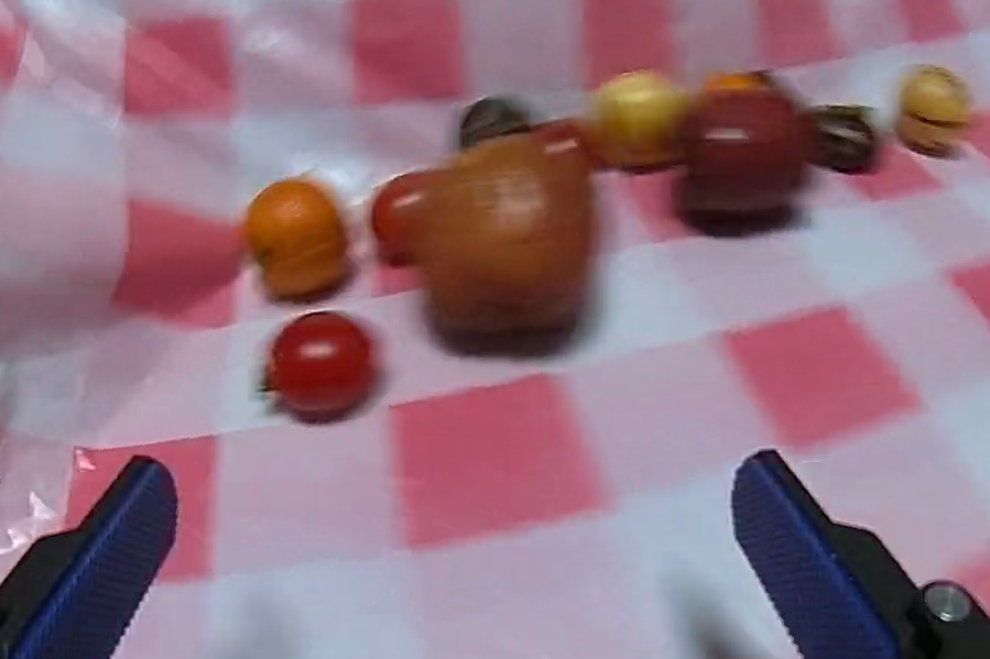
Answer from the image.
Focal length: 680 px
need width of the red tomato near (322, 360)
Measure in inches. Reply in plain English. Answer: The span of the red tomato near (322, 360) from edge to edge is 1.3 inches.
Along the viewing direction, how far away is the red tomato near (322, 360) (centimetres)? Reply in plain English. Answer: The camera sees the red tomato near (322, 360) at a depth of 20.0 centimetres.
